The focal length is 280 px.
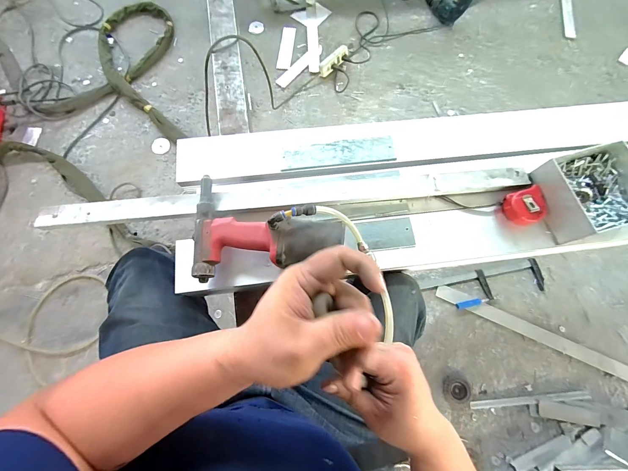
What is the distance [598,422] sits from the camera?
3.138 ft

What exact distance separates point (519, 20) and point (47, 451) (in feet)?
7.059

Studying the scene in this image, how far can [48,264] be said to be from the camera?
41.01 inches

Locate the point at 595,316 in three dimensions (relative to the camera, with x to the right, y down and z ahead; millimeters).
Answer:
(1037, 299, 1043)

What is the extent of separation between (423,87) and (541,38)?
2.351 ft

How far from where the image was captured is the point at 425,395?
0.267 m

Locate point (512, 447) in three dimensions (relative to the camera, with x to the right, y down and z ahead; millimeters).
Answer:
(657, 701, 935)

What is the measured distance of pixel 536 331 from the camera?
3.474ft

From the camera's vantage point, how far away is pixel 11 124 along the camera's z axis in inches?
48.16

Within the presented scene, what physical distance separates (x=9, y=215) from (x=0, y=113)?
48.6 centimetres

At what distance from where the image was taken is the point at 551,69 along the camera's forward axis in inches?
53.32

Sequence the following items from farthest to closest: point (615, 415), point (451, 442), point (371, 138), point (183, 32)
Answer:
point (183, 32)
point (615, 415)
point (371, 138)
point (451, 442)

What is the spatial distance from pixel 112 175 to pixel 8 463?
3.993ft

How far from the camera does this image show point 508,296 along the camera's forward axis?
104.5 cm

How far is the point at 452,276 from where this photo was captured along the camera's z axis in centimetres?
105.4

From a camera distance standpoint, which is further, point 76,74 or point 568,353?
point 76,74

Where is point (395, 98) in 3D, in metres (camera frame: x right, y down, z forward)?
(0.372, -0.628, 1.296)

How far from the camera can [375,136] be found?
0.616m

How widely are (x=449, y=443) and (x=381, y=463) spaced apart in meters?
0.188

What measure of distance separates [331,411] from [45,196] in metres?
1.360

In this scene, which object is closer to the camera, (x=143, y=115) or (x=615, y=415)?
(x=615, y=415)

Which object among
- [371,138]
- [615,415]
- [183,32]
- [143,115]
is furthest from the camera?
[183,32]

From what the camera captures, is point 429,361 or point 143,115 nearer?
point 429,361
